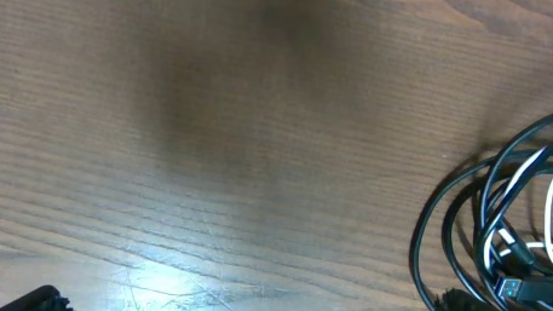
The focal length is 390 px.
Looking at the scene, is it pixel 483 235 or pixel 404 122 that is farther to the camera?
pixel 404 122

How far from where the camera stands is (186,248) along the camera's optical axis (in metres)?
0.23

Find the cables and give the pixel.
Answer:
[542, 234]

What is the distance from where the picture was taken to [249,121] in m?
0.24

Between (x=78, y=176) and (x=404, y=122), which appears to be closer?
(x=78, y=176)

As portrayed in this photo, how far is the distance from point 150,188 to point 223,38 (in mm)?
99

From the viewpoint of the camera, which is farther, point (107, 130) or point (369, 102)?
point (369, 102)

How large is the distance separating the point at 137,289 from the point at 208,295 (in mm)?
43

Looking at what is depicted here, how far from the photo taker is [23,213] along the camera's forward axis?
21.7cm

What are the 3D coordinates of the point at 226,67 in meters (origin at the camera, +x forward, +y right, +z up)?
(0.236, -0.030, 0.052)

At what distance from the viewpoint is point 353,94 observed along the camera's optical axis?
24.6cm

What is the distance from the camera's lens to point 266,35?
0.24m

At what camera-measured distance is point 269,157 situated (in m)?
0.24

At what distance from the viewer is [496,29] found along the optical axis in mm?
261

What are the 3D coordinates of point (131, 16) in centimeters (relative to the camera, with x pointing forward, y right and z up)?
(22.8, -8.5, 8.1)

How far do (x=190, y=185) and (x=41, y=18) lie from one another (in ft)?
0.42

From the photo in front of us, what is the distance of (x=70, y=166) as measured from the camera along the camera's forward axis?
0.726 feet

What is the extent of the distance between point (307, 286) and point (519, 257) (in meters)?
0.13
